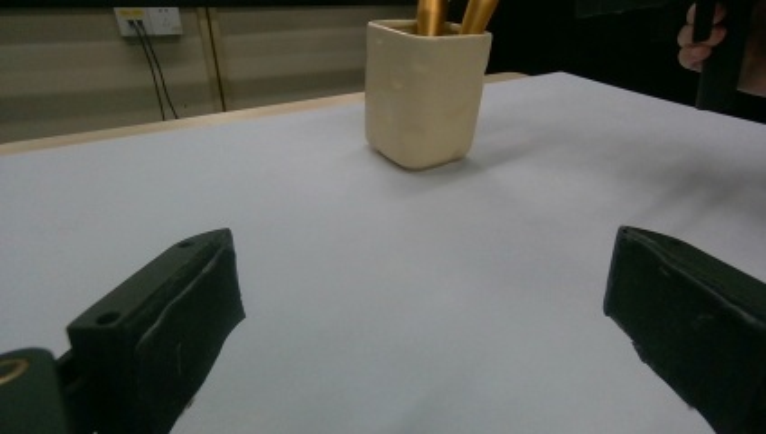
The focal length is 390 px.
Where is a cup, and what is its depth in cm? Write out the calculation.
Location: (423, 80)
Opposite edges: (423, 169), (429, 37)
Apparent size = √((429 − 423)² + (169 − 37)²) = 132 px
True size ≈ 10.2 cm
Depth = focal length × true size ÷ apparent size = 390 × 10.2 ÷ 132 = 30.1 cm
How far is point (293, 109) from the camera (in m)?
0.509
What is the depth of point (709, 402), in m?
0.068
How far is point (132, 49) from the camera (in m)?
1.186
